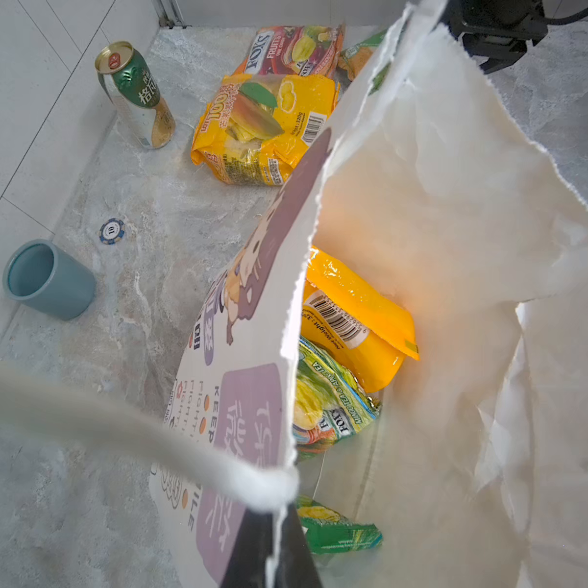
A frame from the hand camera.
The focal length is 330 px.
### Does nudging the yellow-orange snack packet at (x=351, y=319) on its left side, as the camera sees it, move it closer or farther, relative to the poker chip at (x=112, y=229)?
farther

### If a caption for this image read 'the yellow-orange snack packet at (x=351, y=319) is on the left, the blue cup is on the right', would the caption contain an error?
yes

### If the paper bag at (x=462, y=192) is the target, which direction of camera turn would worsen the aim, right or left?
left

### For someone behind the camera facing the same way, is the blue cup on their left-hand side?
yes

